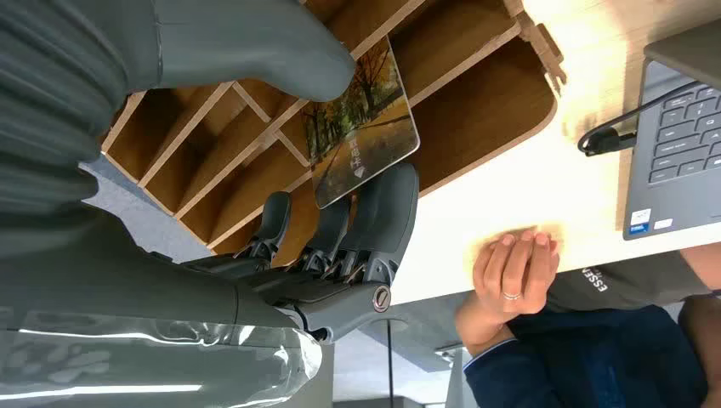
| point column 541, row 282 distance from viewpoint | 37 cm |
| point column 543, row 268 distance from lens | 37 cm |
